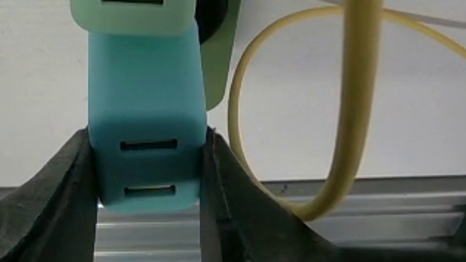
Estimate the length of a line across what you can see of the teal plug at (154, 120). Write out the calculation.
True size ≈ 2.6 cm
Opposite edges: (88, 123), (204, 118)
Size in pixels = √((204 - 88)² + (123 - 118)²) = 116 px
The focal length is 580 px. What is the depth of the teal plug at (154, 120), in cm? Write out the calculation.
Depth = focal length · true size / size in pixels = 580 · 2.6 / 116 = 13.0 cm
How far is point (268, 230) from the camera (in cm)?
8.5
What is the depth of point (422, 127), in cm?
25.7
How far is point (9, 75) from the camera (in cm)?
23.5
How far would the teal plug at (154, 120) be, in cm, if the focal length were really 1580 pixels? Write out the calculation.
Depth = focal length · true size / size in pixels = 1580 · 2.6 / 116 = 35.4 cm
